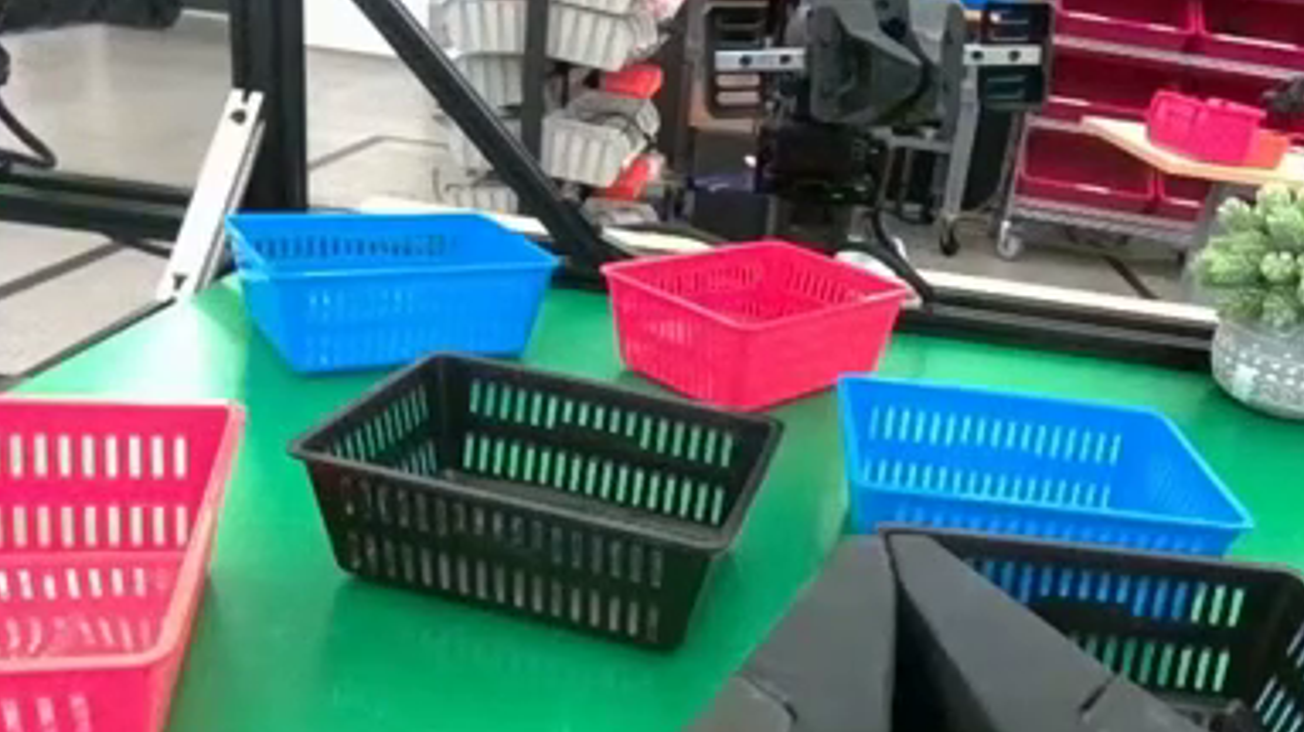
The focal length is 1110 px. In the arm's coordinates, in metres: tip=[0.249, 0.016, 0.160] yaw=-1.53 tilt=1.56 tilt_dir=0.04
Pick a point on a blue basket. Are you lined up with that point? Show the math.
Blue basket: at (968, 457)
Going straight down, the gripper lands: below the picture
Offset right in the picture ≈ 0.095 m
Offset up in the picture ≈ 0.356 m
Picture right, in the arm's axes = (cos(yaw), sin(yaw)) = (cos(-1.53), sin(-1.53)) = (0.041, -0.999)
Picture up, in the arm's axes = (-sin(yaw), cos(yaw)) = (0.999, 0.041)
Move = offset right * picture right + offset up * picture up = 0.095 * (0.041, -0.999) + 0.356 * (0.999, 0.041) = (0.360, -0.080) m
Target = tip + move = (0.249, 0.016) + (0.360, -0.080) = (0.609, -0.064) m
Length of the move = sqrt(0.360^2 + (-0.080)^2) = 0.369 m
Lined up (within 0.02 m)? 0.369 >= 0.02, so no
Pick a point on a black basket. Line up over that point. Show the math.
Black basket: at (577, 515)
Going straight down, the gripper lands: below the picture
Offset right in the picture ≈ -0.059 m
Offset up in the picture ≈ 0.218 m
Picture right, in the arm's axes = (cos(yaw), sin(yaw)) = (cos(-1.53), sin(-1.53)) = (0.041, -0.999)
Picture up, in the arm's axes = (-sin(yaw), cos(yaw)) = (0.999, 0.041)
Move = offset right * picture right + offset up * picture up = -0.059 * (0.041, -0.999) + 0.218 * (0.999, 0.041) = (0.215, 0.068) m
Target = tip + move = (0.249, 0.016) + (0.215, 0.068) = (0.464, 0.084) m
Length of the move = sqrt(0.215^2 + 0.068^2) = 0.225 m
Lined up already (within 0.02 m)? 0.225 >= 0.02, so no
